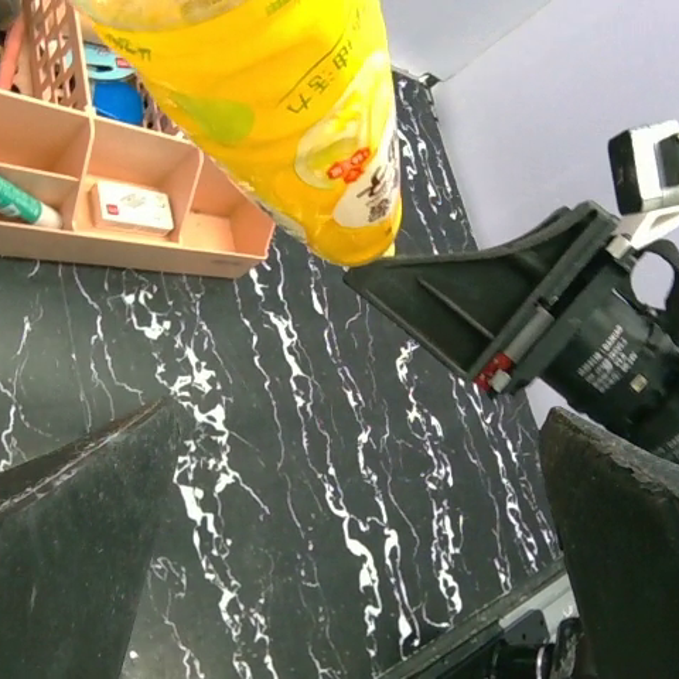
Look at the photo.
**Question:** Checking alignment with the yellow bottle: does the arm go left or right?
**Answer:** left

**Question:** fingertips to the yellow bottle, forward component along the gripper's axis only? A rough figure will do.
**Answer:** 6 cm

